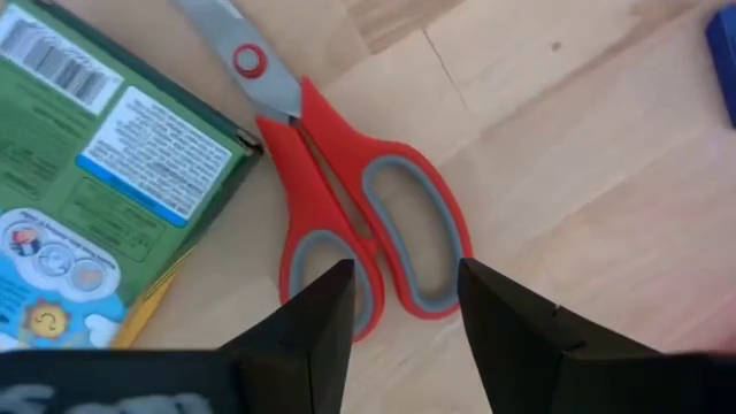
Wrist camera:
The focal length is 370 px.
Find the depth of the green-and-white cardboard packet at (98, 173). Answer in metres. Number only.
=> 0.10
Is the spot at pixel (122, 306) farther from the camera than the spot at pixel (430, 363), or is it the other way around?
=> spot at pixel (430, 363)
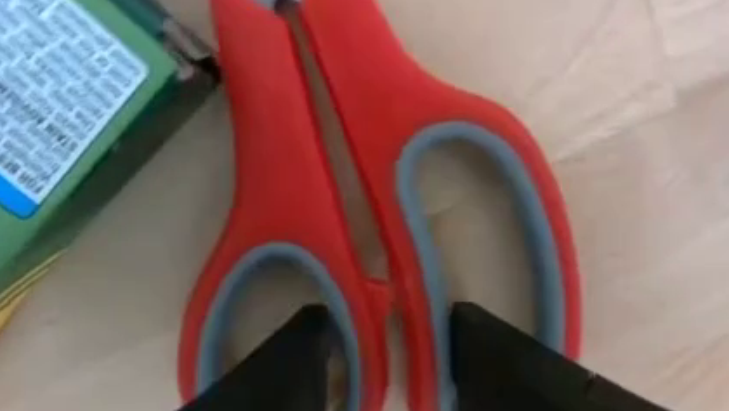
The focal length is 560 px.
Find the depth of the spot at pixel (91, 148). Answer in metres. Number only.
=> 0.07
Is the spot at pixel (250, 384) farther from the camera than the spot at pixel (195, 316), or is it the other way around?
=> spot at pixel (195, 316)
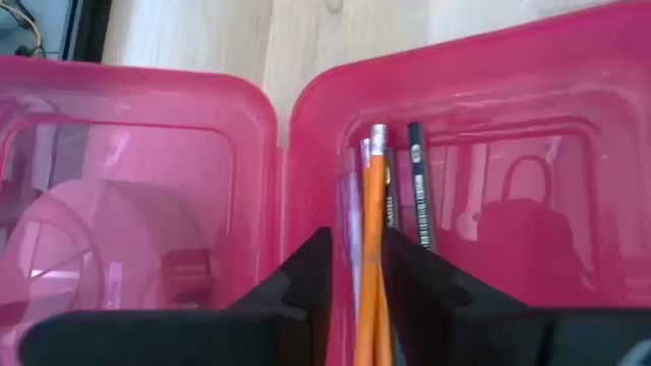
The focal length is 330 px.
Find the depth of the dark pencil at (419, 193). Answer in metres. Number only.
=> 0.14
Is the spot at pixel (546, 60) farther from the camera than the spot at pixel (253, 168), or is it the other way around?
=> spot at pixel (253, 168)
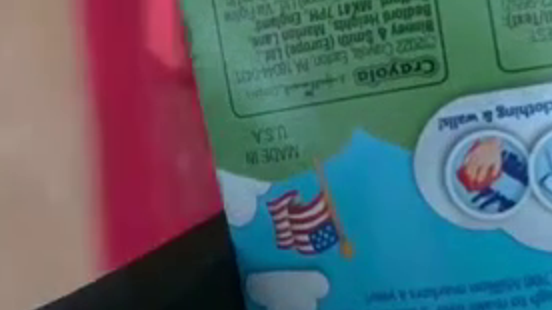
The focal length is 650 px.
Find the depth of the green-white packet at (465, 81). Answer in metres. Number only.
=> 0.07
